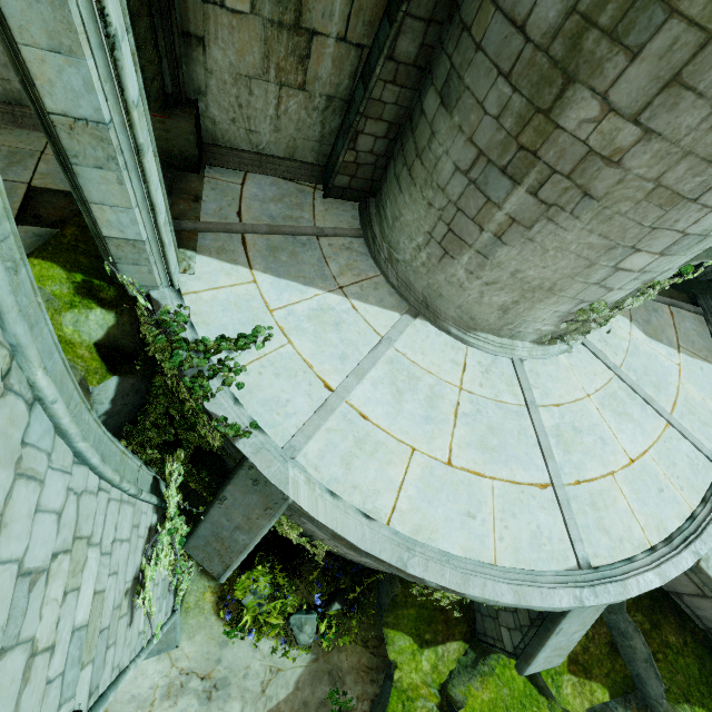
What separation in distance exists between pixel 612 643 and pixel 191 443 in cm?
905

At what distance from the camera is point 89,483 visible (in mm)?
2633

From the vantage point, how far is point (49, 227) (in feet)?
18.4

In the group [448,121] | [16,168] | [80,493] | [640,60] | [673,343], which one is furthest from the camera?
[673,343]

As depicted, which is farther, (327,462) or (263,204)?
(263,204)

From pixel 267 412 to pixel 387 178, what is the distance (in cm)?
512

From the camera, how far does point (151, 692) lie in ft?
22.1

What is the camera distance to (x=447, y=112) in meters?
5.12

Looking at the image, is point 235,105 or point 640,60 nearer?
point 640,60

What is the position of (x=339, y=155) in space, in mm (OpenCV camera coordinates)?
(-311, -3874, 6867)

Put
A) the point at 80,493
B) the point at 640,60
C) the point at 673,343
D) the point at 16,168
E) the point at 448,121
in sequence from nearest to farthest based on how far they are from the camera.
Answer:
the point at 80,493
the point at 640,60
the point at 448,121
the point at 16,168
the point at 673,343

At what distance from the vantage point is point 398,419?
232 inches

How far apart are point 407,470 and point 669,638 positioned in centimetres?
634

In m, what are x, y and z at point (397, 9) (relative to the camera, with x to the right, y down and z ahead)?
(0.60, -5.00, 5.14)

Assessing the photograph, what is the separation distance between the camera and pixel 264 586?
7043 mm

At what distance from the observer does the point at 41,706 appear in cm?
206

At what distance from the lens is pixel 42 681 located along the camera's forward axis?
2057 millimetres

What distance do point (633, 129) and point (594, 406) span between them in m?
5.25

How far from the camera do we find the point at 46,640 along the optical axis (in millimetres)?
2078

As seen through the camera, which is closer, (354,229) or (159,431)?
(159,431)

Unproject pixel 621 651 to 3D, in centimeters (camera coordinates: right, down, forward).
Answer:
(523, 582, 702)

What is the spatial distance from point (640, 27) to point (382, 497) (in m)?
5.95

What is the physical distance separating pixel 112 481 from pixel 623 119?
6.07m
